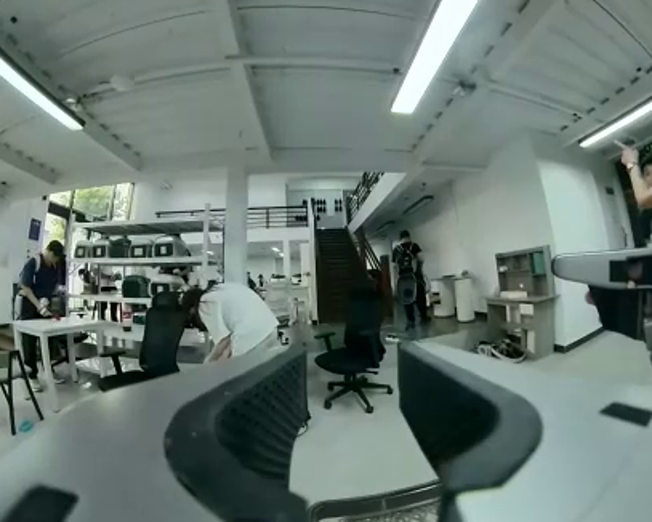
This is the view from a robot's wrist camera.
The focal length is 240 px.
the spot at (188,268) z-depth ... 106.0 inches
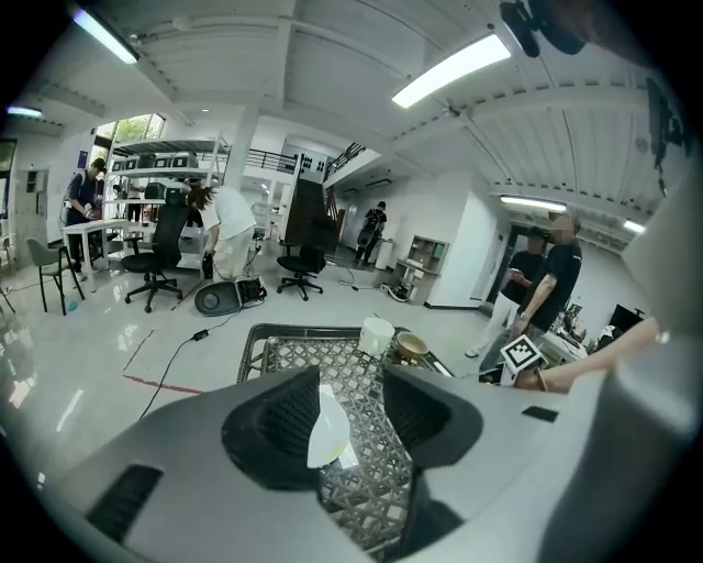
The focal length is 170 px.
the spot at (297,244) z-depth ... 174.9 inches
